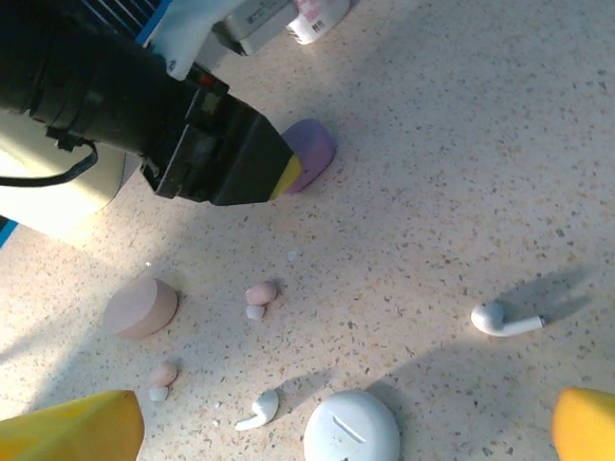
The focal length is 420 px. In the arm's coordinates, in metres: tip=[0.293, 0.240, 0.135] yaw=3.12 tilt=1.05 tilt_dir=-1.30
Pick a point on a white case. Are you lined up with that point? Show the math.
White case: at (351, 445)
Spot straight below the gripper: (468, 451)
Error right in the image ~ -0.049 m
Error up in the image ~ 0.003 m
Image right, in the arm's axes = (cos(yaw), sin(yaw)) = (cos(3.12), sin(3.12)) = (-1.000, 0.022)
Image up, in the arm's axes = (-sin(yaw), cos(yaw)) = (-0.022, -1.000)
Move = error right * image right + error up * image up = -0.049 * (-1.000, 0.022) + 0.003 * (-0.022, -1.000) = (0.049, -0.004) m
Goal = tip + move = (0.293, 0.240) + (0.049, -0.004) = (0.342, 0.236) m
Distance to move = sqrt(0.049**2 + (-0.004)**2) = 0.049 m
Lined up (within 0.02 m)? 0.049 >= 0.02, so no
